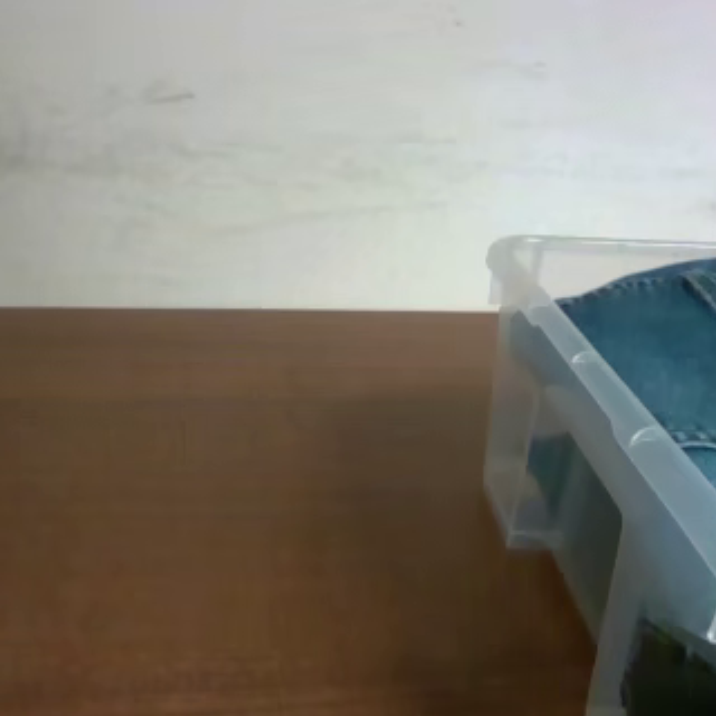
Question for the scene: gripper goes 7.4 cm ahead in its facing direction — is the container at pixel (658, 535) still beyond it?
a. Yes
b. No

a

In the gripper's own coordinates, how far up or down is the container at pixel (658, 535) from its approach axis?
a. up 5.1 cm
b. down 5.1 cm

b

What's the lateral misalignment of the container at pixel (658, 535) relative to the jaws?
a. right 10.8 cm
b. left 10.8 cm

a

